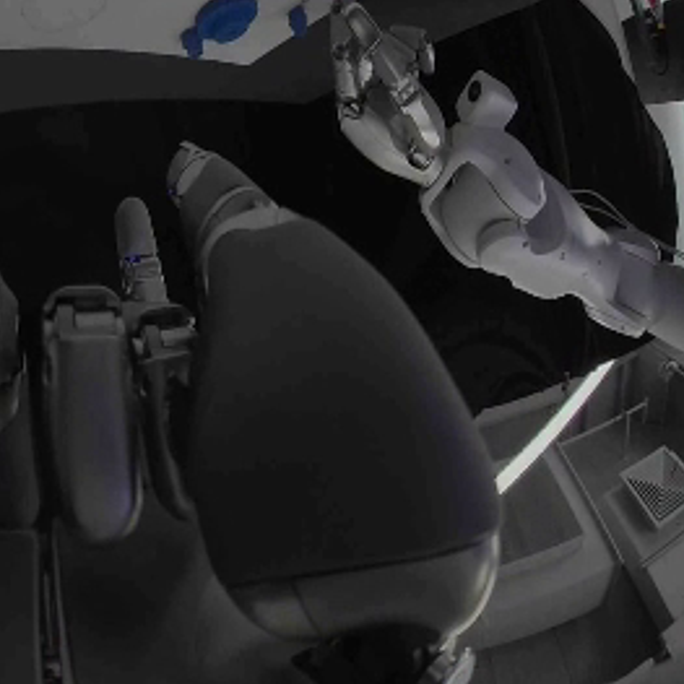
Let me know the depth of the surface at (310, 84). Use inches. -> Maybe 26.2 inches.
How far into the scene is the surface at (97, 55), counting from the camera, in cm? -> I'd say 20.7 centimeters.
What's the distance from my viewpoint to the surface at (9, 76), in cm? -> Depth: 15.1 centimeters.
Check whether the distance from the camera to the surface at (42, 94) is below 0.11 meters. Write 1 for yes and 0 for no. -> 0
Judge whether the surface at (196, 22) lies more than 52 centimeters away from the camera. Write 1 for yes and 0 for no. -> 0
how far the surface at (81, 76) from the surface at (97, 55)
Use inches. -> Approximately 1.4 inches.
